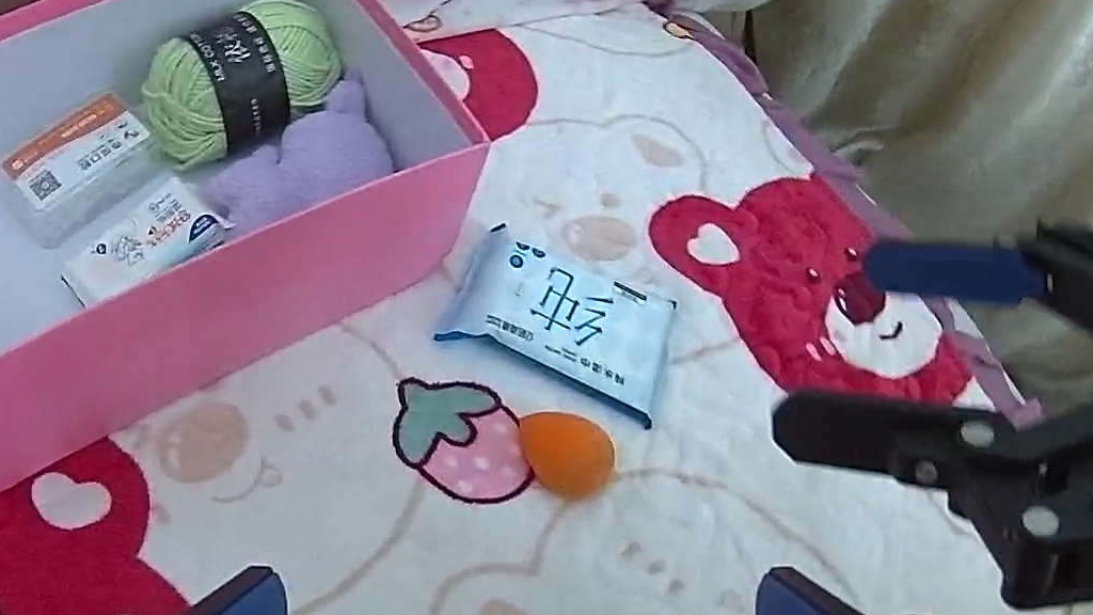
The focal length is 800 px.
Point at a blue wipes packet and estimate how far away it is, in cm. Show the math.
Position in the image: (560, 326)
Endpoints: (462, 278), (665, 365)
Span in the image = √((665 - 462)² + (365 - 278)²) = 221 px
Actual span ≈ 12.4 cm
Distance from the camera = focal length · actual span / span in the image = 800 · 12.4 / 221 = 44.9 cm
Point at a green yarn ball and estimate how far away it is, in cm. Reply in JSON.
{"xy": [240, 80], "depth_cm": 39.6}
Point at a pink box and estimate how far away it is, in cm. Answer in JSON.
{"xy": [208, 331], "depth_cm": 34.2}
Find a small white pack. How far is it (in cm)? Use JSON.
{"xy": [149, 246], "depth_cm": 37.8}
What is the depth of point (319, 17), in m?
0.428
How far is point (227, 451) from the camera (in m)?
0.377
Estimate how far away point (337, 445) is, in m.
0.392
